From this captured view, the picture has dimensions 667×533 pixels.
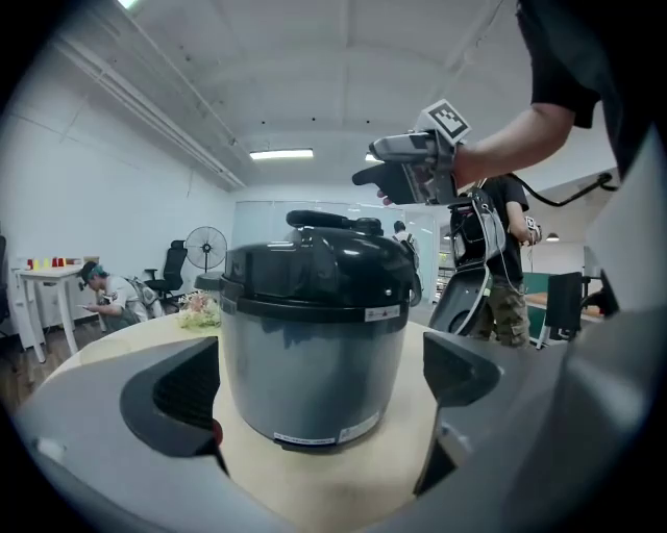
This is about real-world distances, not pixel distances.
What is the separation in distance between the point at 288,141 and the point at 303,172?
0.956 meters

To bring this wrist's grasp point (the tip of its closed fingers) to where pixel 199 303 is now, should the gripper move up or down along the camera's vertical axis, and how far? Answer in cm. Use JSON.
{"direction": "down", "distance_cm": 7.2}

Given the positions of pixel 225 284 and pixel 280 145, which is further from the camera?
pixel 280 145

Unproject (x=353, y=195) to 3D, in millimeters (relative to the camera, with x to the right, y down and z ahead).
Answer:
(622, -1819, 3923)

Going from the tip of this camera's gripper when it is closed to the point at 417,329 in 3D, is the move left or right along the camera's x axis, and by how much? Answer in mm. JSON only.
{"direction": "right", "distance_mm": 309}

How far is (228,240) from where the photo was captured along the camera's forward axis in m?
3.772

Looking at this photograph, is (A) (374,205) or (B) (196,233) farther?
(A) (374,205)

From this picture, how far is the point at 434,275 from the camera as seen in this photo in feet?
12.982

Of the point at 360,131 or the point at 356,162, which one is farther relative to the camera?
the point at 356,162

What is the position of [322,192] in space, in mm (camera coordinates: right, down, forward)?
(-202, -1893, 3908)

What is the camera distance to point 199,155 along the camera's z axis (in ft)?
6.752

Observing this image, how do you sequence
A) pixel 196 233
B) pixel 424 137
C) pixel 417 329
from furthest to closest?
1. pixel 196 233
2. pixel 417 329
3. pixel 424 137

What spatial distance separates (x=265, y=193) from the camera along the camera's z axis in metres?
3.868

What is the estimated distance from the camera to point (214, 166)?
8.287 ft

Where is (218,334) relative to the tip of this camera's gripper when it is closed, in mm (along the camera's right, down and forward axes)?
(-329, 151, 263)

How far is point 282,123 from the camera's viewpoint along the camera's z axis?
2.667 metres

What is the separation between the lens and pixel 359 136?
2.738m

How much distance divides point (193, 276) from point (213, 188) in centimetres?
214.8

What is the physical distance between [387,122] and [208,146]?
3.917 m

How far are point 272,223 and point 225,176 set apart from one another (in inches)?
64.21

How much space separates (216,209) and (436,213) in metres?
5.911

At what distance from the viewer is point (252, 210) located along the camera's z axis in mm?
3842

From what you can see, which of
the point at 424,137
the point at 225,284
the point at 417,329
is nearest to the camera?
the point at 225,284

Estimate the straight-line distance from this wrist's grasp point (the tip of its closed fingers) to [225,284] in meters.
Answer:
0.116

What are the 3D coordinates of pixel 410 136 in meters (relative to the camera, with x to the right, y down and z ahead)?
(0.103, -0.164, 0.156)

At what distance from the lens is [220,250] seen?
2815 millimetres

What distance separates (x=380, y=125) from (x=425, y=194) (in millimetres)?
3845
